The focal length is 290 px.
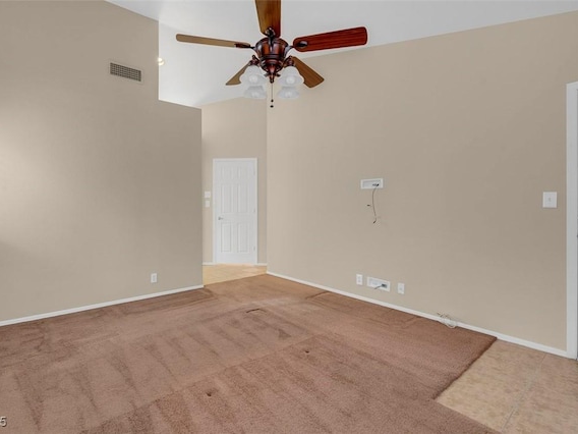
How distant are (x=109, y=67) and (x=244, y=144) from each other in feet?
9.42

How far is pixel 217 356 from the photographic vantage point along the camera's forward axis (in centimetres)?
233

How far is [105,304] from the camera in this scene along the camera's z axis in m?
3.37

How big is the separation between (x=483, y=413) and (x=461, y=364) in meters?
0.55

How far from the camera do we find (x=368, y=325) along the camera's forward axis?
3034 millimetres

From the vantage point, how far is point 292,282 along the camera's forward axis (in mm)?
4574

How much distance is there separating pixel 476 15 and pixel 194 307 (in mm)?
4093

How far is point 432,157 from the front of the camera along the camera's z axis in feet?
10.5

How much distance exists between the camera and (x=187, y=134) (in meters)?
3.99

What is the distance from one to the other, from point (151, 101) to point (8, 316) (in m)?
2.80

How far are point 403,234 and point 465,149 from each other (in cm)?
107

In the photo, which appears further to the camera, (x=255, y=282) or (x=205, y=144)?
(x=205, y=144)

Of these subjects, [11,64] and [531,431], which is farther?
[11,64]

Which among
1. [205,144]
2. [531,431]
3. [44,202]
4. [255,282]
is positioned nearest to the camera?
[531,431]

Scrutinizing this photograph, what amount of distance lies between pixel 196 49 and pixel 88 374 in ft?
13.1

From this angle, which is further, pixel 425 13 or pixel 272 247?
pixel 272 247

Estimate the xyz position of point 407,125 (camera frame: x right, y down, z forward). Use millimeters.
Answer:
(1319, -1018, 3360)

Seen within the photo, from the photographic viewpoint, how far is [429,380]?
2108mm

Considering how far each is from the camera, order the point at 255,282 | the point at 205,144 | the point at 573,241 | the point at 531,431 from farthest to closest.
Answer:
1. the point at 205,144
2. the point at 255,282
3. the point at 573,241
4. the point at 531,431

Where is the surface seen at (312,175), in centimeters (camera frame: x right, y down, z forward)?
(34, -61, 435)

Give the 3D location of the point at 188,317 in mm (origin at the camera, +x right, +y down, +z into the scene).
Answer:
(-1088, 1084, 3123)

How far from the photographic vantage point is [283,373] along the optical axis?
2.12 metres

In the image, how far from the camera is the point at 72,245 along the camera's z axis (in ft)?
10.3
